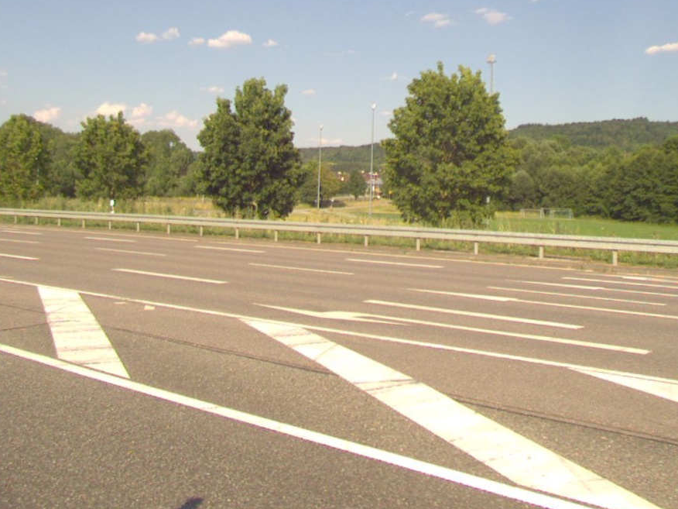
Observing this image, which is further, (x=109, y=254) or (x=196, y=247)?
(x=196, y=247)

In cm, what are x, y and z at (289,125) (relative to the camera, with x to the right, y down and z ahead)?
(-307, -765, 4648)

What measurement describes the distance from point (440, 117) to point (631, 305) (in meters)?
27.0

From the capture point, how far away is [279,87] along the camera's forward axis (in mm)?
46109

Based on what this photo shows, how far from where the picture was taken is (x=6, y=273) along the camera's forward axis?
35.3ft

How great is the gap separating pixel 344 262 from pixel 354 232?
11043 mm

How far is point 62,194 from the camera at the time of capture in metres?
42.9

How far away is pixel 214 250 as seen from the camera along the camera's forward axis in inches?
693

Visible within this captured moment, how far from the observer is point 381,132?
40.6 meters

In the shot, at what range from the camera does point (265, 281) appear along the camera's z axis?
37.4 feet

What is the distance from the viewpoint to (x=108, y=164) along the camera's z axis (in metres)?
56.7

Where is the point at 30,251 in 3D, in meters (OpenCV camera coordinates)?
(-6.00, -0.06, 14.96)

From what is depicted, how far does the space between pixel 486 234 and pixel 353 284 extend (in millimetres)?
14069

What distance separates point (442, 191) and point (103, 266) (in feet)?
93.3

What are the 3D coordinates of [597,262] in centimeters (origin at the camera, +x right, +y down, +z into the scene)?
(643, 16, 1943)

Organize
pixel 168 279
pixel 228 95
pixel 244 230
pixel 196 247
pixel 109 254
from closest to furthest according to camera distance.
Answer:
pixel 168 279 → pixel 109 254 → pixel 196 247 → pixel 244 230 → pixel 228 95

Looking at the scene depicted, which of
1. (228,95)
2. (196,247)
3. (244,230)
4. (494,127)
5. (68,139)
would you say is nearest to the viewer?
(196,247)

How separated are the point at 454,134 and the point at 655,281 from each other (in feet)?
77.5

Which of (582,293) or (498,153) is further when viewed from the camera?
(498,153)

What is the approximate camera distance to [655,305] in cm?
1027

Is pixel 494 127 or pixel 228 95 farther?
pixel 228 95

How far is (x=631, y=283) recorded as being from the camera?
13.6m

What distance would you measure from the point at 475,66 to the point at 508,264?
22.3 metres
